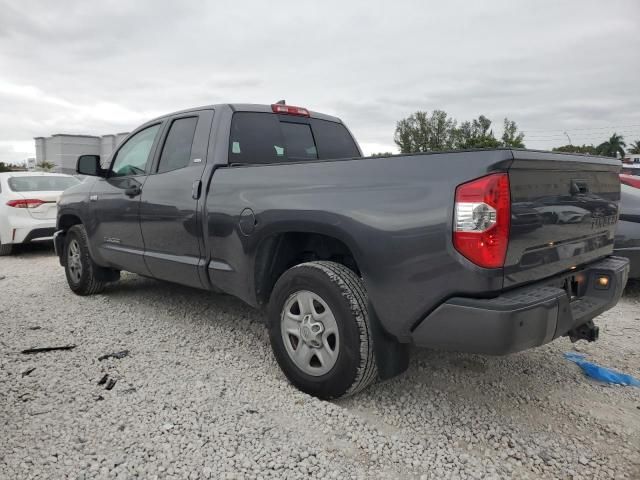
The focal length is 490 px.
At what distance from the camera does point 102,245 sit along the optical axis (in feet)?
15.8

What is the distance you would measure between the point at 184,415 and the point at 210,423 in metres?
0.19

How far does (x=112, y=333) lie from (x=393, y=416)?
256 centimetres

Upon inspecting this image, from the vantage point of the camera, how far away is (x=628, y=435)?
8.40ft

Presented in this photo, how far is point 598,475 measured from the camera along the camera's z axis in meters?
2.23

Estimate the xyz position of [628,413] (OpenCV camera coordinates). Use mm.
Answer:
(1767, 994, 2787)

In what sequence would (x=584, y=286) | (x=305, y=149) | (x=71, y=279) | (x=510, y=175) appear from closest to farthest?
(x=510, y=175), (x=584, y=286), (x=305, y=149), (x=71, y=279)

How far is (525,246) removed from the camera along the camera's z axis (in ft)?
7.44

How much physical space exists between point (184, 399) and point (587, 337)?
2.37 metres

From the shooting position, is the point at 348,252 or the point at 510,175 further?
the point at 348,252

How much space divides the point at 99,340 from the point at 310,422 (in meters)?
2.16

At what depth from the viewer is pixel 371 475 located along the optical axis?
223 centimetres

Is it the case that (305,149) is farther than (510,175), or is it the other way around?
(305,149)

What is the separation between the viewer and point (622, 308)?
483 cm

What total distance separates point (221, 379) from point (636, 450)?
7.71ft

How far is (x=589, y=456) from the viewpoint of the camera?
2.38 meters

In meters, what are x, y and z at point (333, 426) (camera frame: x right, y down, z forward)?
(0.07, 1.00, 2.61)

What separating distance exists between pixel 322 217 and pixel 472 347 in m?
1.03

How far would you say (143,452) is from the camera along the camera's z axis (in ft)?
7.75

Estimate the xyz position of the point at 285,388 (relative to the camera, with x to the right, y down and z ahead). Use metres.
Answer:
(-0.22, 0.93, 3.03)

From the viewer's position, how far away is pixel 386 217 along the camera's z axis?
2.41 metres

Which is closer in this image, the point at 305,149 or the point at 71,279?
the point at 305,149

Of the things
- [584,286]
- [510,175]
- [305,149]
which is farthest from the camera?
[305,149]
